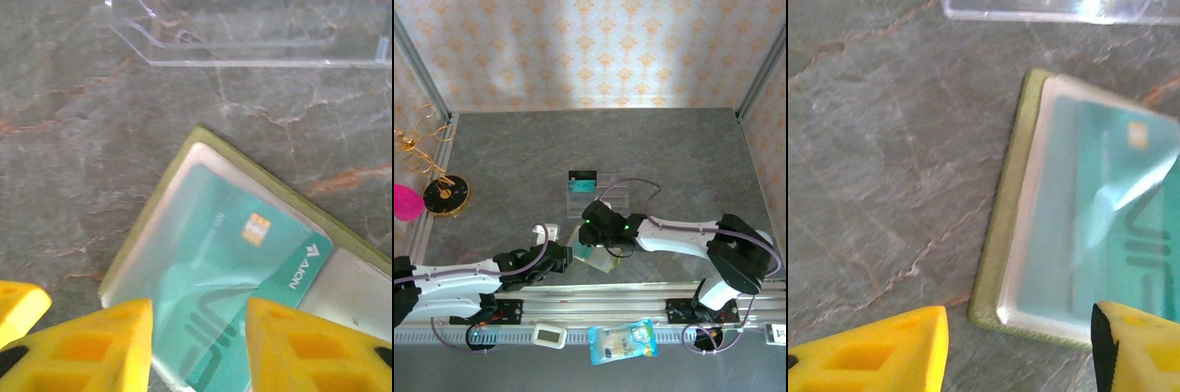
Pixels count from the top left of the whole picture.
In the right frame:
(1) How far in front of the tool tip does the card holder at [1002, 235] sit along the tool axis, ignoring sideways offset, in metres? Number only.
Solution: 0.04
